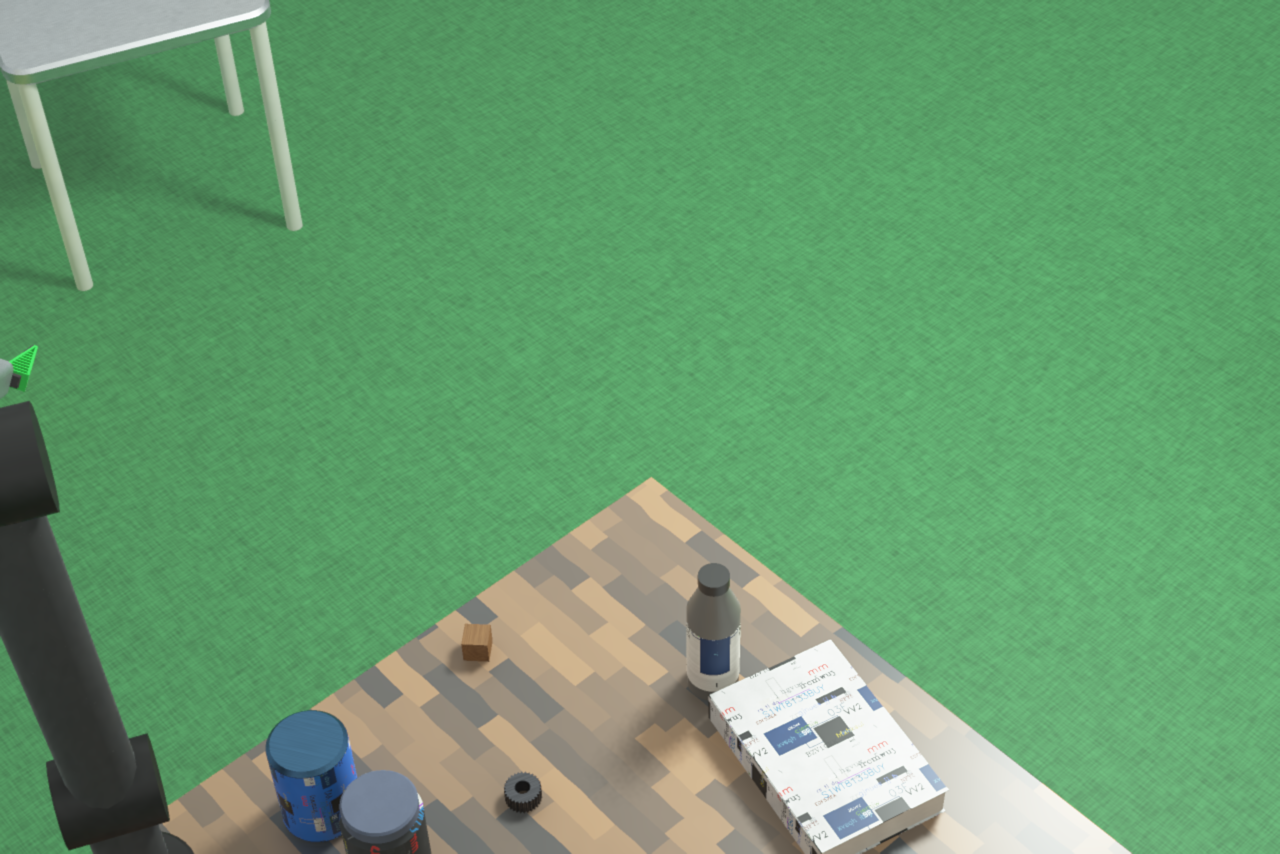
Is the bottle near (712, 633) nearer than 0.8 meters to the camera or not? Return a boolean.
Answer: False
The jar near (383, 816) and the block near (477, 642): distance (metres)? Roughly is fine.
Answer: 0.3 meters.
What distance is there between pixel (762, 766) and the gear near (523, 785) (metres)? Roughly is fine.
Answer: 0.2 meters.
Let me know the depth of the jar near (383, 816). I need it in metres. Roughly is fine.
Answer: 1.7 meters.
